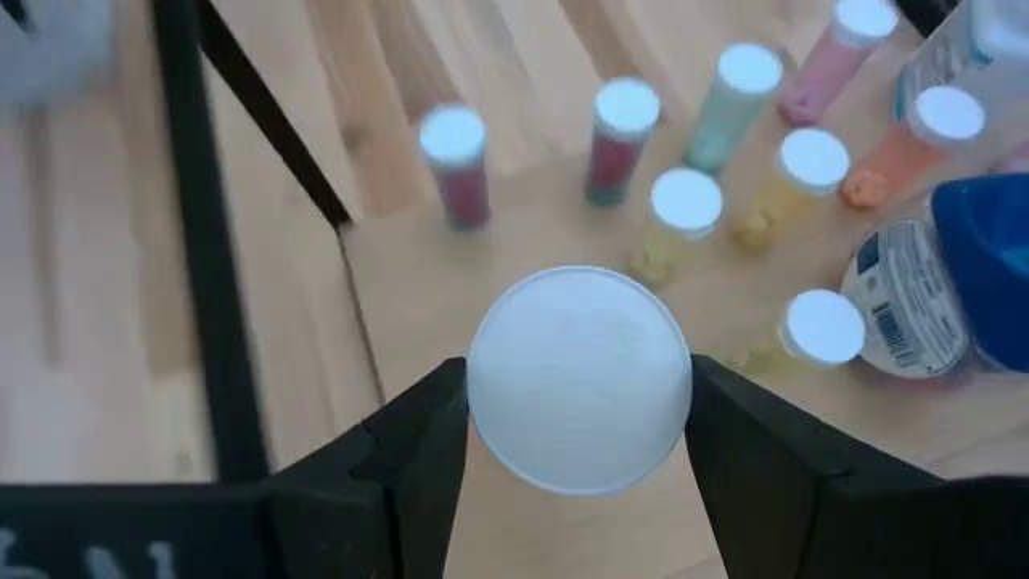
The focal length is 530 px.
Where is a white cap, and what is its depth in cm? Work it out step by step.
Location: (581, 370)
Edge pixels: (579, 266), (579, 494)
Size in the image = 494 - 266 = 228 px
Actual size ≈ 4.3 cm
Depth = focal length × actual size / size in the image = 530 × 4.3 / 228 = 10.0 cm
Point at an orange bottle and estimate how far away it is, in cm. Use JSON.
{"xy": [944, 123], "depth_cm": 20.5}
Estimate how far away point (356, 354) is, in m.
0.277
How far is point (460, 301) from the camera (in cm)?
24.0
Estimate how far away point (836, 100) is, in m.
0.283
